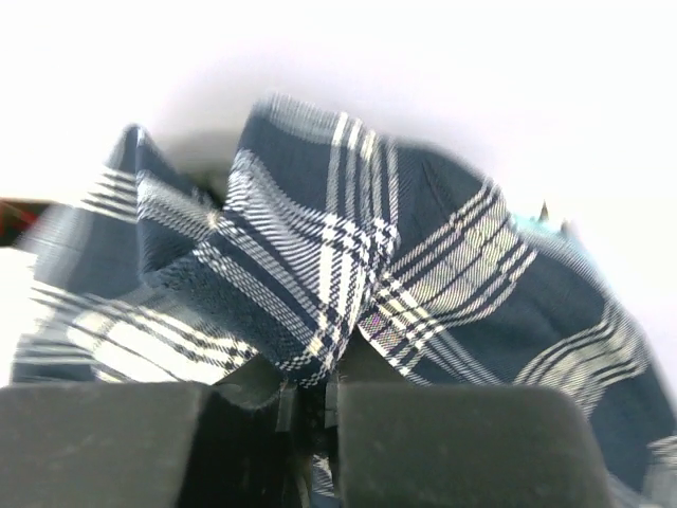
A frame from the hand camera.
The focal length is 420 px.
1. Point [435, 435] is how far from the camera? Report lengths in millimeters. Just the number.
32
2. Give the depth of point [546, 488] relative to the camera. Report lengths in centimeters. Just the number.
2.9
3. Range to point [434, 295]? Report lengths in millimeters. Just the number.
254
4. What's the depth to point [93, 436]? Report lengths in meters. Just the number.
0.032
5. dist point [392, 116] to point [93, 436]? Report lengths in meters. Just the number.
0.273
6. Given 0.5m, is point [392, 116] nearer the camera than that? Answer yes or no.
Yes.
